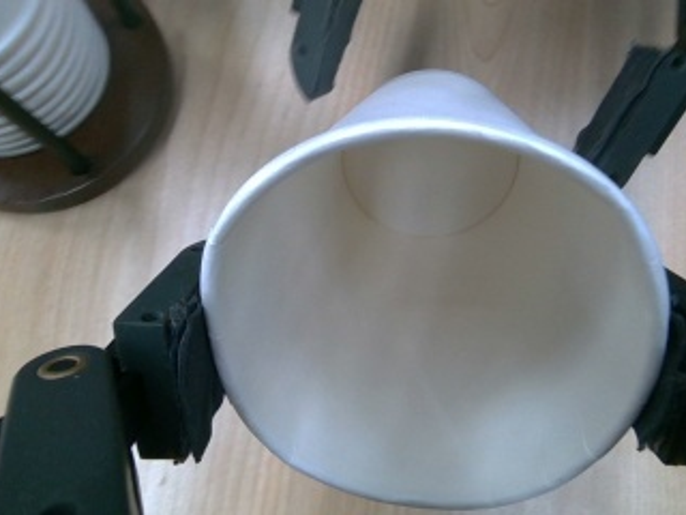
**When you look at this picture and think about how far things are from the camera, which would you say is nearer, point (221, 207) or point (442, 316)?**
Point (442, 316)

**Can you tell me which is farther away, point (1, 207) or point (526, 249)?**
Point (1, 207)

**Where along the depth axis is point (217, 211), counting from the camera?**
About 7.4 inches

**Which is further into the scene, point (189, 492) or point (644, 97)?**
Point (189, 492)

**How long would a straight line from point (221, 207) to point (442, 316) be?**
About 4.5 inches

